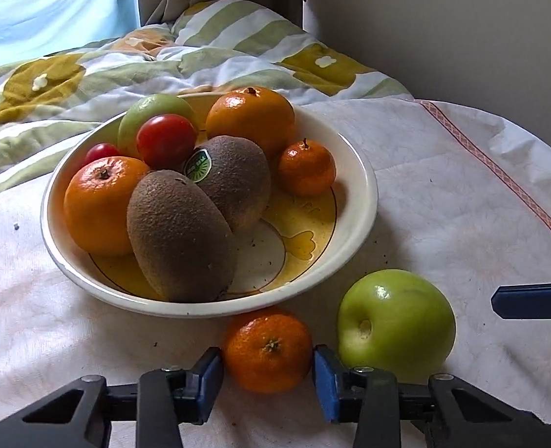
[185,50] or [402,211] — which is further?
[185,50]

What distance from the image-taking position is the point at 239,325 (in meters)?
0.146

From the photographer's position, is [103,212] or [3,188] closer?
[103,212]

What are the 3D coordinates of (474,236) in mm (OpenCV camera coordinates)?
(146, 5, 240)

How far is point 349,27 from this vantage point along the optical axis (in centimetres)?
111.5

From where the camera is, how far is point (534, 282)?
21.4 cm

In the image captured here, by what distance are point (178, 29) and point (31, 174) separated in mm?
763

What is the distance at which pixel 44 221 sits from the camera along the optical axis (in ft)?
0.567

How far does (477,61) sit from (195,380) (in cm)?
96.0

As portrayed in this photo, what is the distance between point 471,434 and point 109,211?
175mm

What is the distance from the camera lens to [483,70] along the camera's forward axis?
2.450 feet

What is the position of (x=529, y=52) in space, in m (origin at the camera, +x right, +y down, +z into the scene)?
(0.568, -0.412, 0.609)

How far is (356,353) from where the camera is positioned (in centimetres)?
14.1

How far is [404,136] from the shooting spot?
1.071 feet

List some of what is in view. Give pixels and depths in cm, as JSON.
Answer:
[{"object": "small mandarin", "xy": [268, 349], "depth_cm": 13.2}, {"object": "green apple", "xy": [396, 320], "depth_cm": 13.8}, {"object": "cream bowl", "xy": [365, 188], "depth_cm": 21.0}]

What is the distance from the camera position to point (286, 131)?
0.241 m

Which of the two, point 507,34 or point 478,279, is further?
point 507,34

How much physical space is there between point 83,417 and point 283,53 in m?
0.995
